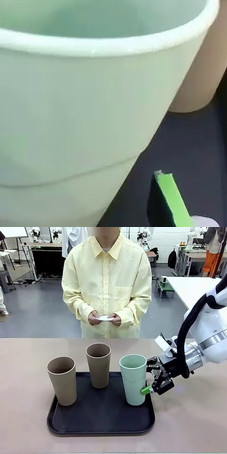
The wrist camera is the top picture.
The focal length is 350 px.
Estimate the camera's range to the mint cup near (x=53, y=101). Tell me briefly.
Close to 0.068 meters.
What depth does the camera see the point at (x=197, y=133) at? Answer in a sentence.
The camera is 0.251 meters from the point at (x=197, y=133).
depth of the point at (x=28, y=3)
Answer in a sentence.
The camera is 0.117 meters from the point at (x=28, y=3).
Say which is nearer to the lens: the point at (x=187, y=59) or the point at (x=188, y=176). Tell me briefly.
The point at (x=187, y=59), I think.
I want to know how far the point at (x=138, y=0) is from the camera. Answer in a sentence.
Its depth is about 0.107 meters.
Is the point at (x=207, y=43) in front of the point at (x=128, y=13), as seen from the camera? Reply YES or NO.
NO
